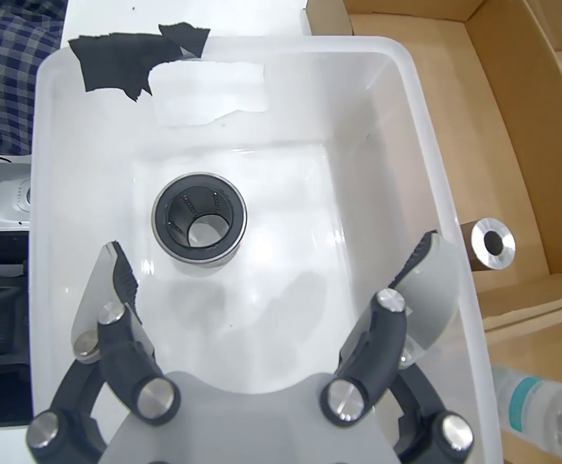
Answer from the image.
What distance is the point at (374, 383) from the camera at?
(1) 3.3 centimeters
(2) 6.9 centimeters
2

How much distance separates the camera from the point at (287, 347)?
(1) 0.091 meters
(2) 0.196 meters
2

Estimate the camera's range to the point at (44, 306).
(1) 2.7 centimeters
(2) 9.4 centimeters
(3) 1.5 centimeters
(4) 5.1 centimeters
2

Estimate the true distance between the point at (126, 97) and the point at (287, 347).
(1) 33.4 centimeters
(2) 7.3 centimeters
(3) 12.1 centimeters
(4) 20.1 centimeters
4

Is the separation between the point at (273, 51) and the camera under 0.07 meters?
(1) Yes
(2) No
2

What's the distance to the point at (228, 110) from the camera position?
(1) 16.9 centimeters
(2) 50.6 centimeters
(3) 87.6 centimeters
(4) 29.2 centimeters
1

